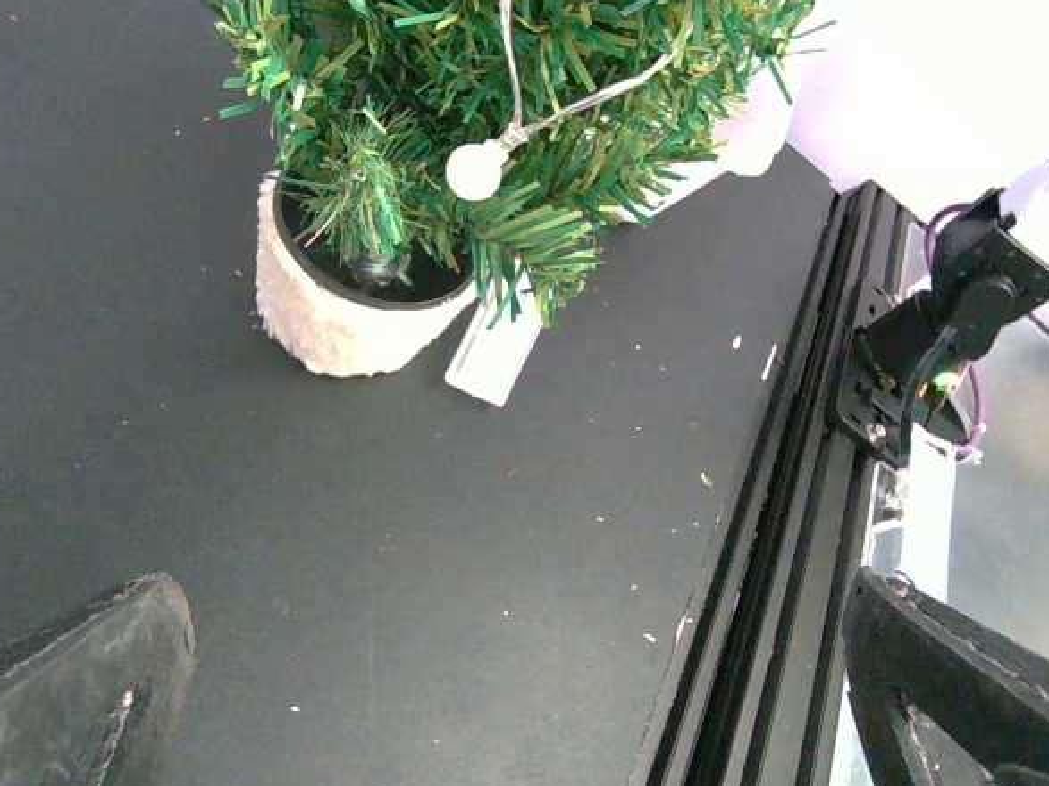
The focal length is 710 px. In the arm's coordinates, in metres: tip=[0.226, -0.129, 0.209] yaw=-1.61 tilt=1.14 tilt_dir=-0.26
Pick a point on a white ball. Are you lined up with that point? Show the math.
White ball: at (472, 163)
Where the gripper would land, going straight down: (273, 784)
Error right in the image ≈ -0.003 m
Error up in the image ≈ 0.130 m
Image right, in the arm's axes = (cos(yaw), sin(yaw)) = (cos(-1.61), sin(-1.61)) = (-0.039, -0.999)
Image up, in the arm's axes = (-sin(yaw), cos(yaw)) = (0.999, -0.039)
Move = error right · image right + error up · image up = -0.003 · (-0.039, -0.999) + 0.130 · (0.999, -0.039) = (0.130, -0.002) m
Target = tip + move = (0.226, -0.129) + (0.130, -0.002) = (0.356, -0.131) m
Distance to move = √(0.130² + (-0.002)²) = 0.130 m
Lined up (within 0.02 m)? 0.130 ≥ 0.02, so no
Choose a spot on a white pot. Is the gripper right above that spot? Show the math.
White pot: at (345, 333)
Where the gripper would land, going straight down: (273, 784)
Error right in the image ≈ -0.012 m, ignoring height (the point only appears right of the landing spot because of the viewpoint)
Error up in the image ≈ 0.165 m
Image right, in the arm's axes = (cos(yaw), sin(yaw)) = (cos(-1.61), sin(-1.61)) = (-0.039, -0.999)
Image up, in the arm's axes = (-sin(yaw), cos(yaw)) = (0.999, -0.039)
Move = error right · image right + error up · image up = -0.012 · (-0.039, -0.999) + 0.165 · (0.999, -0.039) = (0.165, 0.006) m
Target = tip + move = (0.226, -0.129) + (0.165, 0.006) = (0.391, -0.123) m
Distance to move = √(0.165² + 0.006²) = 0.165 m
Lined up (within 0.02 m)? 0.165 ≥ 0.02, so no
